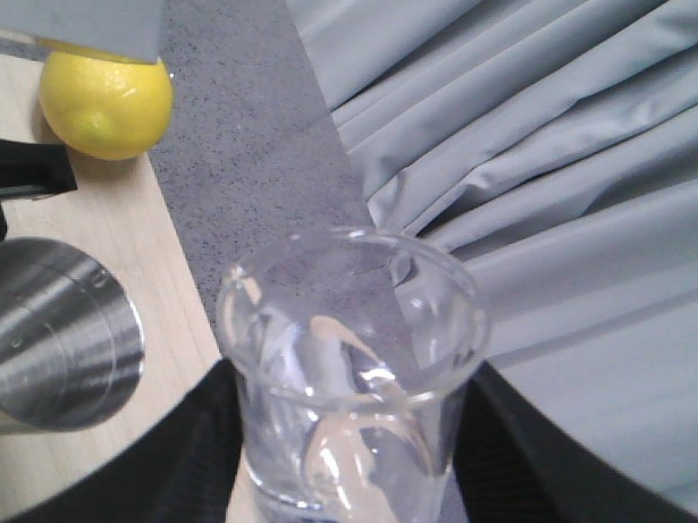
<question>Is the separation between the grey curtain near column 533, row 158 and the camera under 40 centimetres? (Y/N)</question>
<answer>N</answer>
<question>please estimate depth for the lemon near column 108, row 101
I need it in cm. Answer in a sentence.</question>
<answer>The range from the camera to the lemon near column 108, row 101 is 27.6 centimetres.</answer>
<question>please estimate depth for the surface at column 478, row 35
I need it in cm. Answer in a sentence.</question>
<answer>The distance between the lens and the surface at column 478, row 35 is 58.4 centimetres.</answer>
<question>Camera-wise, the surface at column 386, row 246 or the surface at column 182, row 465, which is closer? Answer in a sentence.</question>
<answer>Comparing how far the surface at column 386, row 246 and the surface at column 182, row 465 are from the camera, the nearer is the surface at column 182, row 465.</answer>
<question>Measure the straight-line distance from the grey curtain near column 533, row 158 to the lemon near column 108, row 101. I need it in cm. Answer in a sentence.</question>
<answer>The grey curtain near column 533, row 158 and the lemon near column 108, row 101 sit about 40.5 centimetres from each other.</answer>
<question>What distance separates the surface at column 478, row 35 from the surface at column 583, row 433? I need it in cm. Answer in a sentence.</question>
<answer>The surface at column 583, row 433 lies at a distance from the surface at column 478, row 35 of about 42.5 centimetres.</answer>
